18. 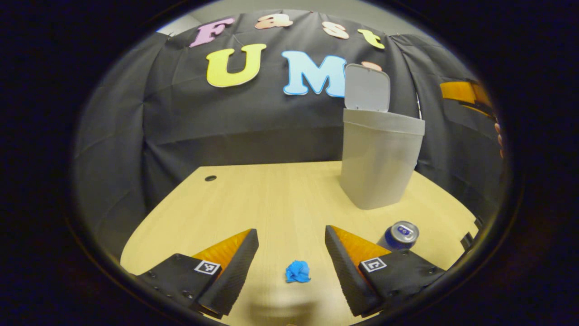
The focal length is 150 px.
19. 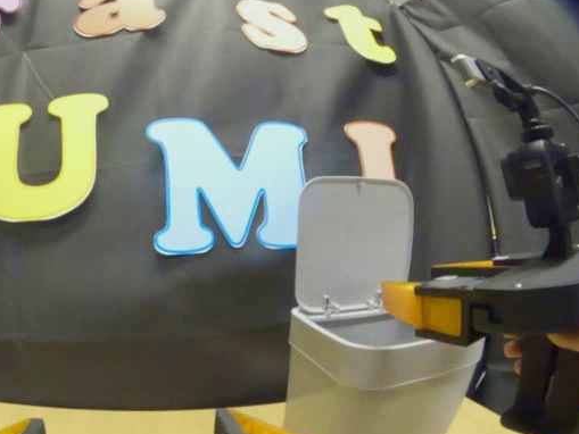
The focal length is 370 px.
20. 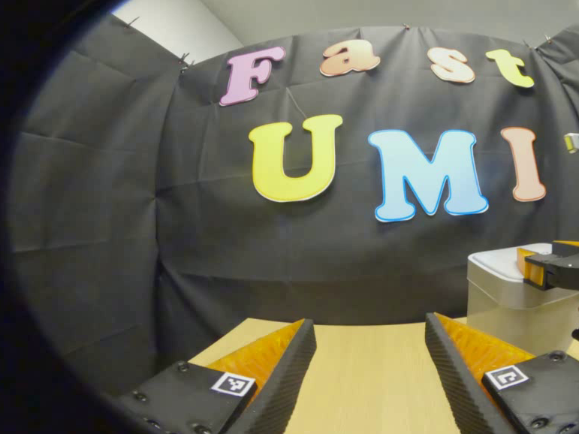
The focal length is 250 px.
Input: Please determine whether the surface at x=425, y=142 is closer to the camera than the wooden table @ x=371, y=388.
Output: no
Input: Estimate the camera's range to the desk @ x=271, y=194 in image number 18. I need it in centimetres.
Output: Maybe 49.1 cm.
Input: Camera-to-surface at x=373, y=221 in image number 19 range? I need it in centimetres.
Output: Maybe 59.3 cm.
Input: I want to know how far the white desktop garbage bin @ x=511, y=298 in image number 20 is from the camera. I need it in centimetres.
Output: About 20.6 cm.
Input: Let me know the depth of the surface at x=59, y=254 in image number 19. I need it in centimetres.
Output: Its depth is about 61.8 cm.
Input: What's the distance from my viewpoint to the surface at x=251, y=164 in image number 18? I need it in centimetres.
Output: 76.9 cm or so.
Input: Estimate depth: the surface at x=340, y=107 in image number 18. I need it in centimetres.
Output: Estimated at 68.9 cm.
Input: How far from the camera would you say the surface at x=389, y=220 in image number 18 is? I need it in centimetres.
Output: The camera is 31.9 cm from the surface at x=389, y=220 in image number 18.
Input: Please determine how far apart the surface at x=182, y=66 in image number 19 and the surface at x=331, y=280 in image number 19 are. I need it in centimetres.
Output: Looks like 63.2 cm.
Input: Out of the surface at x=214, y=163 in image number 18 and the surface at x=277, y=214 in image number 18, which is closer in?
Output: That's the surface at x=277, y=214 in image number 18.
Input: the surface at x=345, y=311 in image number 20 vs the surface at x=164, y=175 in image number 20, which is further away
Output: The surface at x=164, y=175 in image number 20 is further.
